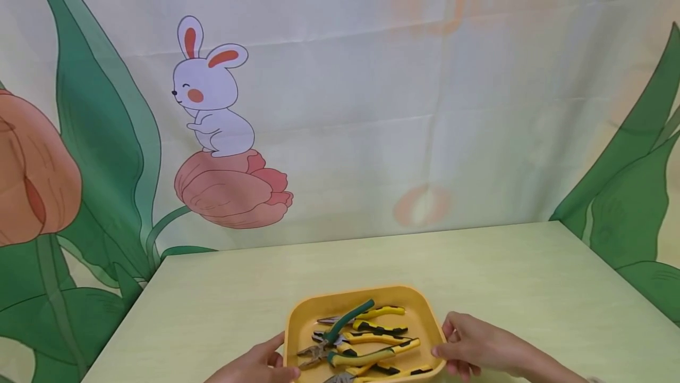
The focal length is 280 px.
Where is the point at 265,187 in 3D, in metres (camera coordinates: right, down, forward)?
(-0.172, -0.006, 0.599)

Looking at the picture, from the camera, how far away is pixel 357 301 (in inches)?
20.94

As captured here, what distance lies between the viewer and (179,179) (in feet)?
1.876

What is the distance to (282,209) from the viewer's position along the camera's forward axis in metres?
0.640

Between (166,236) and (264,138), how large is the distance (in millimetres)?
389

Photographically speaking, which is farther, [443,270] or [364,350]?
[443,270]

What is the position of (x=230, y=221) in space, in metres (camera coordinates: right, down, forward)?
(-0.268, 0.080, 0.654)

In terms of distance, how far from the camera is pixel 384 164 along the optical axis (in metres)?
0.593

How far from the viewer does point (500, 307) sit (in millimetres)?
538

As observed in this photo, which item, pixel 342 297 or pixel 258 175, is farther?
pixel 258 175

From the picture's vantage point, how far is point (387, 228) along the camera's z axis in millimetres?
709

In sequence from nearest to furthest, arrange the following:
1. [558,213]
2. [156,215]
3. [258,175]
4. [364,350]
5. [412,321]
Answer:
[364,350] < [412,321] < [258,175] < [156,215] < [558,213]

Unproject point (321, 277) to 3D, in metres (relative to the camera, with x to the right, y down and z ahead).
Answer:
(-0.060, 0.227, 0.667)

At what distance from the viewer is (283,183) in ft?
1.953

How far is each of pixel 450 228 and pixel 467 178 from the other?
16.9 cm

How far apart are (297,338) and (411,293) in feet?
0.718

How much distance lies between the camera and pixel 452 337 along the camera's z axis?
425 millimetres

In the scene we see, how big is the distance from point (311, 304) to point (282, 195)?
0.252 m

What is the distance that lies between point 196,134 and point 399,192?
427 millimetres

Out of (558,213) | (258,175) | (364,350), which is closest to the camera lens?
(364,350)

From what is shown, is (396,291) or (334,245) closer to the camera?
(396,291)

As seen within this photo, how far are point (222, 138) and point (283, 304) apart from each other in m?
0.397

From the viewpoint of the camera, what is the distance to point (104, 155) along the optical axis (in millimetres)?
530
